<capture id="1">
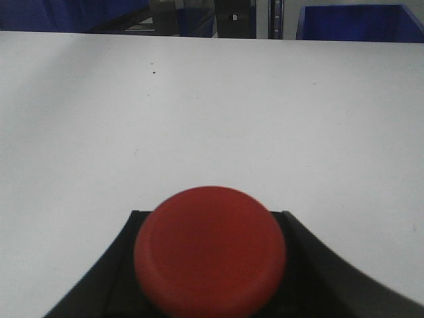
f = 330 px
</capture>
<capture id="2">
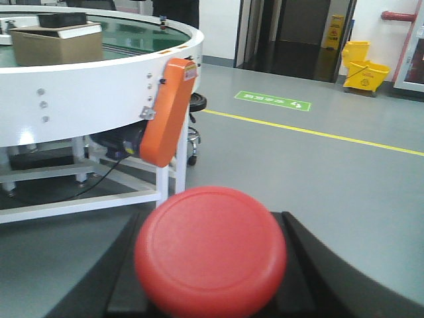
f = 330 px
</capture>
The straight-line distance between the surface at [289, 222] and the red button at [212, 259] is 4.0 centimetres.
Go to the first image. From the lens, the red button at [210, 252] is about 8.0 centimetres away.
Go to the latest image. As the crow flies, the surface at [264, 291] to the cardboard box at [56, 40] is 114.5 centimetres.
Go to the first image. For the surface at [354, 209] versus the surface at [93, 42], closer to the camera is the surface at [354, 209].
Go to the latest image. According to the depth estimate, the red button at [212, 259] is 7.7 centimetres from the camera.
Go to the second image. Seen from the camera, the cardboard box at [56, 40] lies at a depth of 103.5 centimetres.
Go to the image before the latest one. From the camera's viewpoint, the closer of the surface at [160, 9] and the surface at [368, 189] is the surface at [368, 189].
